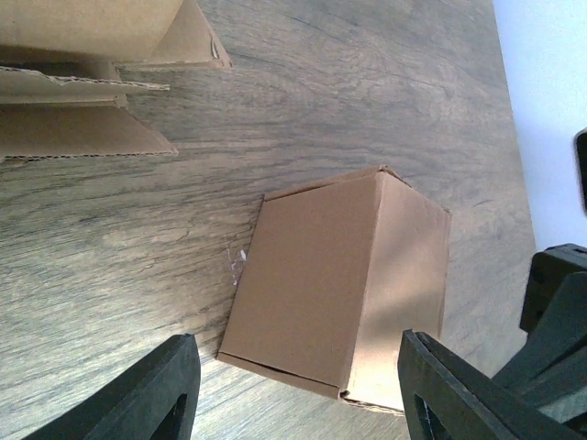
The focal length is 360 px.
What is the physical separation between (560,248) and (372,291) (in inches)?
3.54

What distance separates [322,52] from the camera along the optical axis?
0.313 metres

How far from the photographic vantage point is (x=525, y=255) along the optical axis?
59.9 cm

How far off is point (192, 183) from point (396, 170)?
22.6 cm

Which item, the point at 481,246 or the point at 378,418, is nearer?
the point at 378,418

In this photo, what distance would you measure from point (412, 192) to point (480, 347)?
0.357m

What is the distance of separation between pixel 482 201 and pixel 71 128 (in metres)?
0.509

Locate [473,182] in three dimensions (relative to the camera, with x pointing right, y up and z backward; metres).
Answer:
(0.243, 0.056, -0.493)

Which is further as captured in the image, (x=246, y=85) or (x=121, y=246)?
(x=246, y=85)

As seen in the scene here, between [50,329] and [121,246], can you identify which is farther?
[121,246]

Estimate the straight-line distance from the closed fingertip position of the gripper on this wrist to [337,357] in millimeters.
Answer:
61

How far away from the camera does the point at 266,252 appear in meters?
0.220

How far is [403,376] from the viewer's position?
9.3 cm

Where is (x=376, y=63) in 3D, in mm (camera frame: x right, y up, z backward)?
(82, 164, -368)

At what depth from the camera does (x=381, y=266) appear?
164 millimetres

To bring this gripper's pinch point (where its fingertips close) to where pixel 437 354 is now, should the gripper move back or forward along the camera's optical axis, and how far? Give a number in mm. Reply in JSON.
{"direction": "back", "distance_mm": 19}

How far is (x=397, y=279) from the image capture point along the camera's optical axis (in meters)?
0.170

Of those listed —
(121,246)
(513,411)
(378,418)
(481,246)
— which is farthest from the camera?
(481,246)

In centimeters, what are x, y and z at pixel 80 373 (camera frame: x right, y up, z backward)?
(-10.4, -7.2, -16.9)

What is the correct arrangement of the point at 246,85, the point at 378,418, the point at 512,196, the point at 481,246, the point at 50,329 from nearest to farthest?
the point at 50,329 → the point at 246,85 → the point at 378,418 → the point at 481,246 → the point at 512,196

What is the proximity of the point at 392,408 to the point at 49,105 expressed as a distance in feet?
0.655

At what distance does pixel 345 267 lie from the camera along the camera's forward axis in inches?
6.62

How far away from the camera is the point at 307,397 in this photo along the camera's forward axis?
260 mm

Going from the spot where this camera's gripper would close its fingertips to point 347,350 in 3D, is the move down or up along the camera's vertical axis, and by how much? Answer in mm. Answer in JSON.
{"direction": "down", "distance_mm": 18}

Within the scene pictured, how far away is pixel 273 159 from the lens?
264 mm

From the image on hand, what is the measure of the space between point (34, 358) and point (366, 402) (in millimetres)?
147

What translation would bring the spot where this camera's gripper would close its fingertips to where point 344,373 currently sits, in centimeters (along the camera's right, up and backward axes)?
(1.8, -2.6, -5.0)
